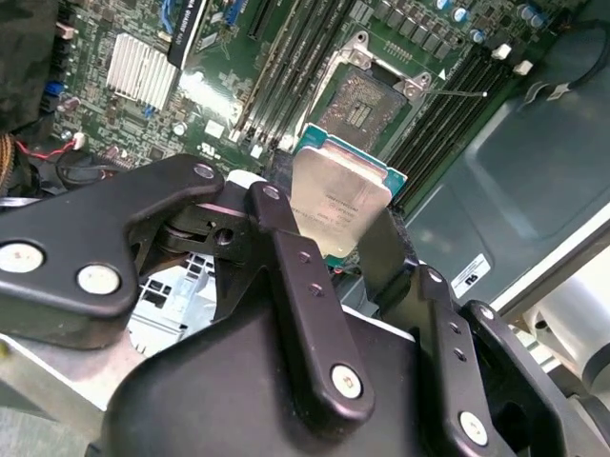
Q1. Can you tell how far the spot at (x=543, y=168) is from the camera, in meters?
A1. 0.228 meters

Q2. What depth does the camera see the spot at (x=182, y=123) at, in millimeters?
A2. 306 millimeters

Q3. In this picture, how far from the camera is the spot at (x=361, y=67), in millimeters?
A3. 274 millimeters

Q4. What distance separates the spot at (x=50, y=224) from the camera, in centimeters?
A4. 6.5 centimeters

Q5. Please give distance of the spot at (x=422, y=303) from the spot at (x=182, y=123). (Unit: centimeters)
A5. 26.2 centimeters

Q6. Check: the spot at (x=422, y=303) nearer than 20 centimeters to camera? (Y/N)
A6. Y

